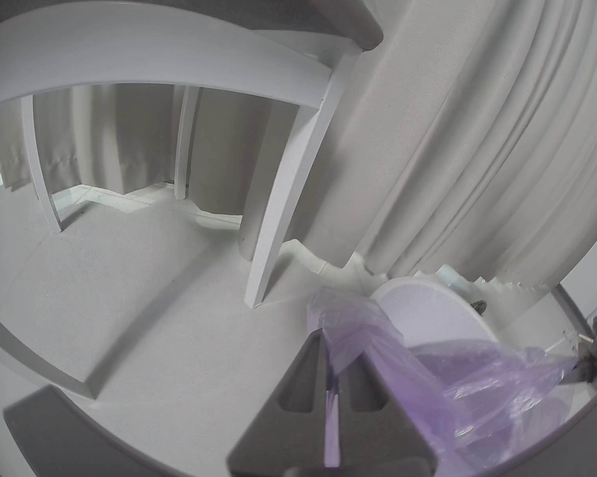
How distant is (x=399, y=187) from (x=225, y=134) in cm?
41.0

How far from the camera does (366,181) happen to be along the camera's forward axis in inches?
15.01

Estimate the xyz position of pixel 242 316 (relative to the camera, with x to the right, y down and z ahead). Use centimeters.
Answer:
(-10.8, 14.6, 37.4)

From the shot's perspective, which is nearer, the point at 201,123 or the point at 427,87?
the point at 427,87

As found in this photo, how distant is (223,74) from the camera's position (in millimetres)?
94

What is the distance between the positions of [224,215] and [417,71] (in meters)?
0.549

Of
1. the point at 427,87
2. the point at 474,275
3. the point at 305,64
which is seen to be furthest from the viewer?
the point at 474,275

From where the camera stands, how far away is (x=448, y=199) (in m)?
0.378

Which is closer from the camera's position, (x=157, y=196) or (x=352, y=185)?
(x=352, y=185)

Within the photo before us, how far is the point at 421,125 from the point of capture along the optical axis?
0.282m

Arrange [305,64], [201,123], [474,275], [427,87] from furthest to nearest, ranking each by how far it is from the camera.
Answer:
[474,275] > [201,123] > [427,87] > [305,64]

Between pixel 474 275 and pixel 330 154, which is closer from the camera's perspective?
pixel 330 154

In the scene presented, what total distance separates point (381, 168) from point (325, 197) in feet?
0.461

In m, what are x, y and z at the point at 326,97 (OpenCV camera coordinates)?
(0.022, -0.127, 0.159)

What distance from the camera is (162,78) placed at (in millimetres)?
75

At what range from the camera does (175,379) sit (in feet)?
0.843

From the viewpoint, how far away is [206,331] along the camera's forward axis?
0.331 metres

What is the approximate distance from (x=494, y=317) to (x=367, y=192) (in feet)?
2.699

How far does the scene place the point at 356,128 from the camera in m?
0.353

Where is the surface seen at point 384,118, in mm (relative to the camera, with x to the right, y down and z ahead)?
(153, -219, 314)

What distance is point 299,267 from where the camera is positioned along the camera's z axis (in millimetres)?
514

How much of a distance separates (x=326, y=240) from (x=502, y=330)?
0.846 m

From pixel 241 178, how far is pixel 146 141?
0.264m
